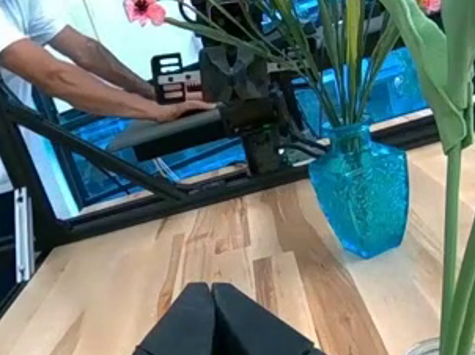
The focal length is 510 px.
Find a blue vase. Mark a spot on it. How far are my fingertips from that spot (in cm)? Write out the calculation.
Where the fingertips would meet: at (217, 305), depth ≈ 10.9 cm
Blue vase: at (357, 175), depth ≈ 44.9 cm
Forward = object depth − fingertip depth = 44.9 − 10.9 = 34.0 cm
Right of the fingertips ≈ 15.6 cm
Down from the fingertips ≈ -5.6 cm
Distance = √(forward² + right² + down²) = √(34.0² + 15.6² + (-5.6)²) = 37.8 cm
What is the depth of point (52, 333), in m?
0.545
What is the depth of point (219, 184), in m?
0.784
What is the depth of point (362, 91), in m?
0.430
